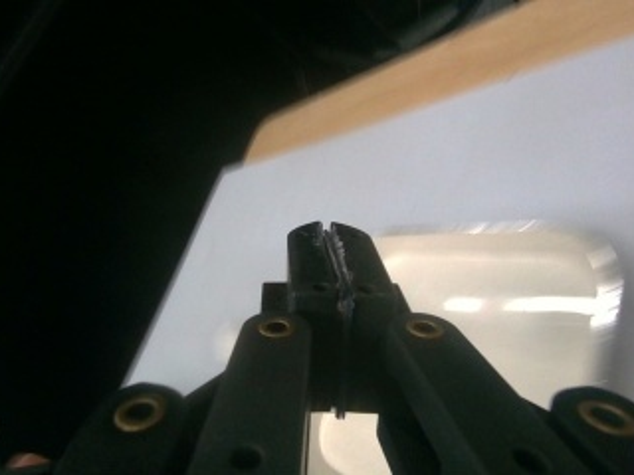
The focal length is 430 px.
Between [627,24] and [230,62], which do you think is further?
[230,62]

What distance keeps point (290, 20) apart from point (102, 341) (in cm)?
107.6

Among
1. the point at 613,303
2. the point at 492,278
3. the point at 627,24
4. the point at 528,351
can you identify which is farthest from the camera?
the point at 627,24

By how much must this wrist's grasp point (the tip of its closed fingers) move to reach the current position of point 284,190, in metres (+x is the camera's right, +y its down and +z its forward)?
(-0.034, -0.054, 0.330)

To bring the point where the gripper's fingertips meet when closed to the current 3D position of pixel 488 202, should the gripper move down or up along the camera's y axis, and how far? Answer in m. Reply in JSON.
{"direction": "up", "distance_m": 0.027}

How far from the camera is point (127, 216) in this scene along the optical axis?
0.996m

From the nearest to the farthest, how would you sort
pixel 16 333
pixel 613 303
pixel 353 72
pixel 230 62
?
pixel 613 303, pixel 16 333, pixel 230 62, pixel 353 72

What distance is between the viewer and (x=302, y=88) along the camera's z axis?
4.540 ft

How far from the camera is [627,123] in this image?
0.222 metres

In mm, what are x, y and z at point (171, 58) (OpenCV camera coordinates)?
(-374, -459, 1072)

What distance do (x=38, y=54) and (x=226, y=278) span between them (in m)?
0.831

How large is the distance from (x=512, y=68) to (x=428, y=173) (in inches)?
4.04

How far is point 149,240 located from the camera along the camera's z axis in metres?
1.023

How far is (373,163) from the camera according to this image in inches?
14.00

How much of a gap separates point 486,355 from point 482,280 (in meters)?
0.041

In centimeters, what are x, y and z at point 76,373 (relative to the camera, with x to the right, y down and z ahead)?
(-54.7, 30.9, 93.3)

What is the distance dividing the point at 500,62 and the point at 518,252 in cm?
18.2

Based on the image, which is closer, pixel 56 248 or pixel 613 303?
pixel 613 303

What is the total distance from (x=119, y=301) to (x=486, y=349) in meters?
0.947

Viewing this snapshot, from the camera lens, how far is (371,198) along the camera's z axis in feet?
1.106

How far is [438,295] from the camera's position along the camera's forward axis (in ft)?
0.818

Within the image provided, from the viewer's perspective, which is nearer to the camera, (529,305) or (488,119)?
(529,305)

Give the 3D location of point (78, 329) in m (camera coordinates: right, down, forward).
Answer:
(-0.542, 0.210, 0.934)

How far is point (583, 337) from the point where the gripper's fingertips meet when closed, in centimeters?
13.9

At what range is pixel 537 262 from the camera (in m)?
0.217

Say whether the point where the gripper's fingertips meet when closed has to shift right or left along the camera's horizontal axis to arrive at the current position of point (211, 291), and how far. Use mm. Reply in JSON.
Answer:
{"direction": "left", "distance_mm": 114}

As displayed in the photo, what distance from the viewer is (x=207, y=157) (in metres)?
1.100
